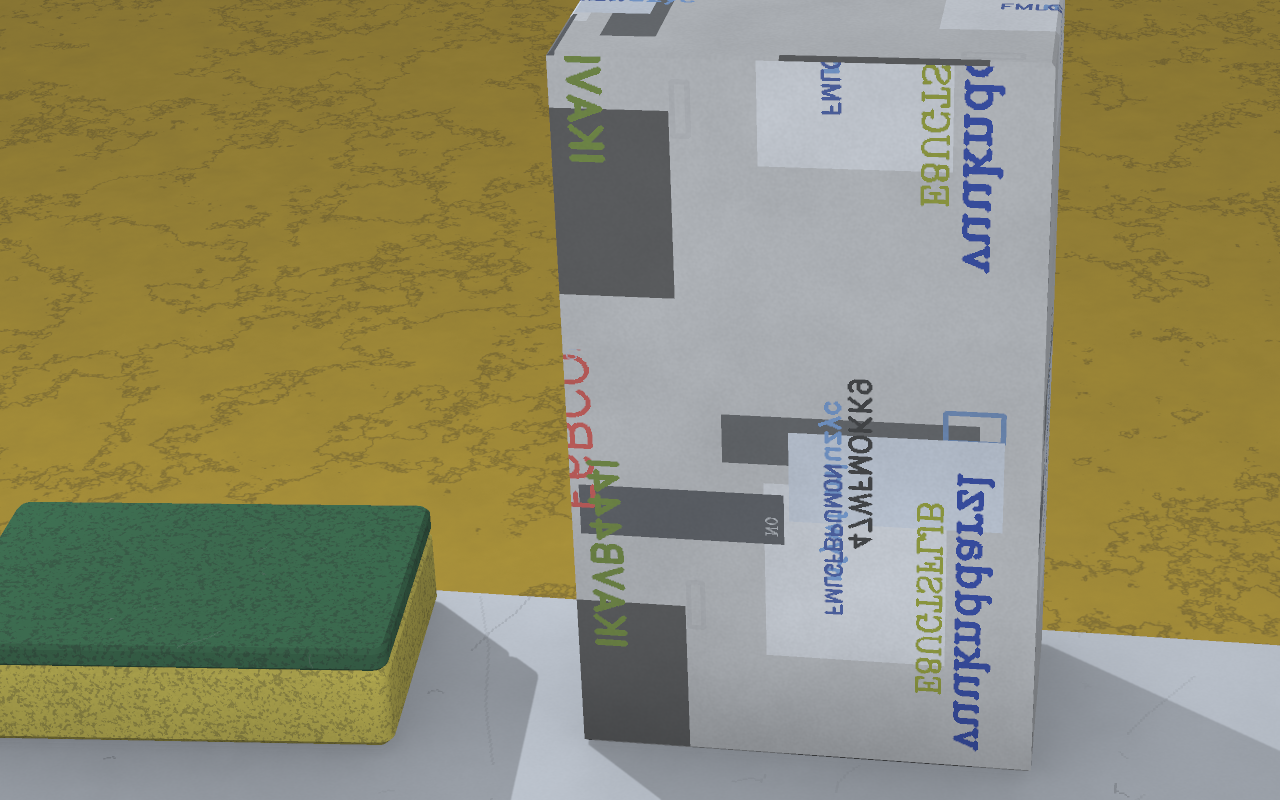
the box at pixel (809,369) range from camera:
22.3in
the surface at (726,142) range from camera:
21.5in
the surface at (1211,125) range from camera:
116.0in
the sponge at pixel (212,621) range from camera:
24.5in
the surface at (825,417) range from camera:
22.4in
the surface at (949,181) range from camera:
21.3in
